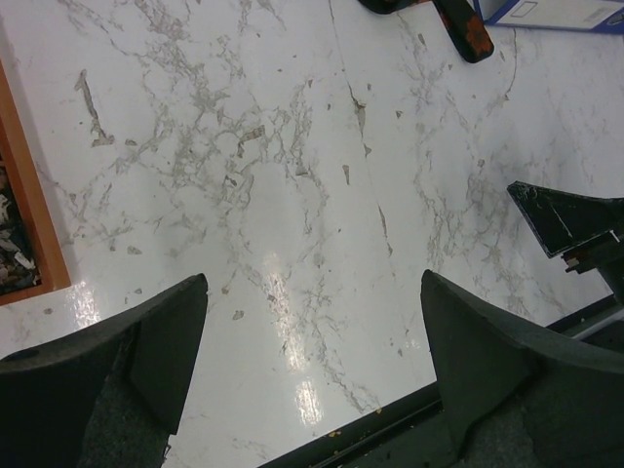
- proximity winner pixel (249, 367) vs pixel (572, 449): Pixel (572, 449)
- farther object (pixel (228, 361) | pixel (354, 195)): Pixel (354, 195)
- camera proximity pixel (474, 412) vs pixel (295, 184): Pixel (474, 412)
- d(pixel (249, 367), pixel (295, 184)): 176 millimeters
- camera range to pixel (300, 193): 374 millimeters
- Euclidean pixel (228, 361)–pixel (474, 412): 278 millimeters
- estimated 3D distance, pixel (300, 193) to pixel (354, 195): 59 millimeters
